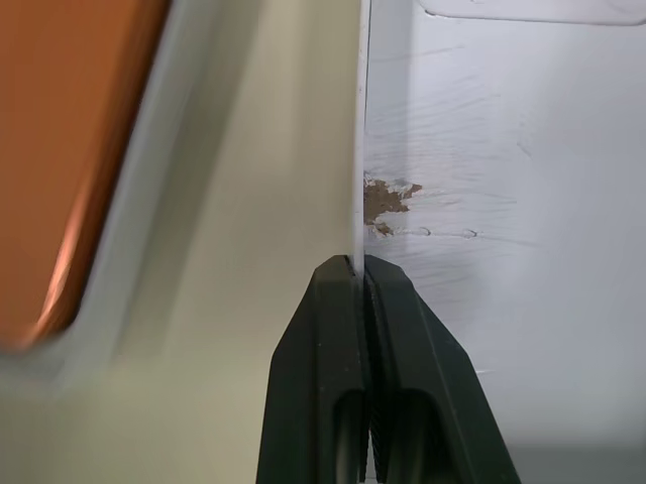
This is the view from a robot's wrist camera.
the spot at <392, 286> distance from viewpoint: 7.6 cm
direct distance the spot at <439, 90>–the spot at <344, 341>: 8.5 cm
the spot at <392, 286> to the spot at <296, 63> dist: 8.4 cm
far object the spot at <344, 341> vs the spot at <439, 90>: the spot at <439, 90>
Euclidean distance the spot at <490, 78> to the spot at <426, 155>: 3.2 cm
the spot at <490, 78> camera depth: 11.6 cm
